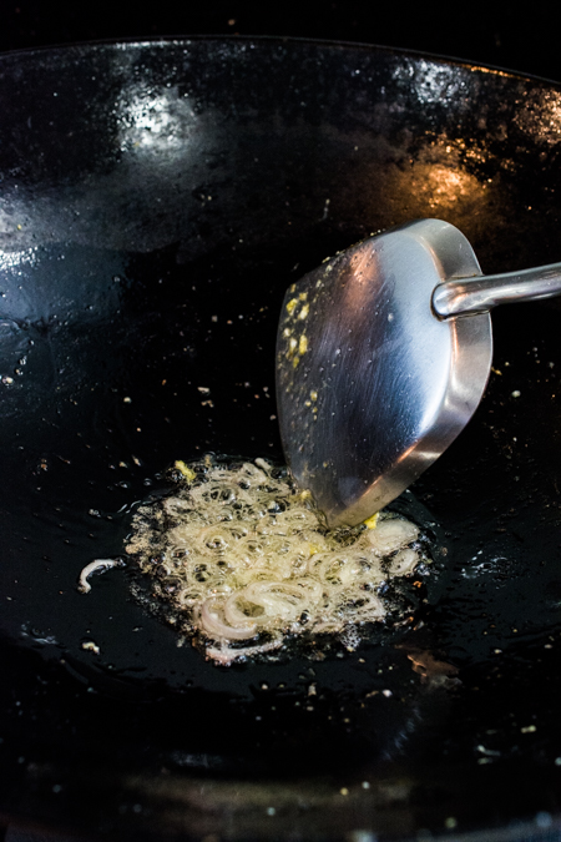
- the sizzling oil pool at (268, 561) length: 0.098 m
- viewer distance to the sizzling oil pool at (268, 561): 0.403 m
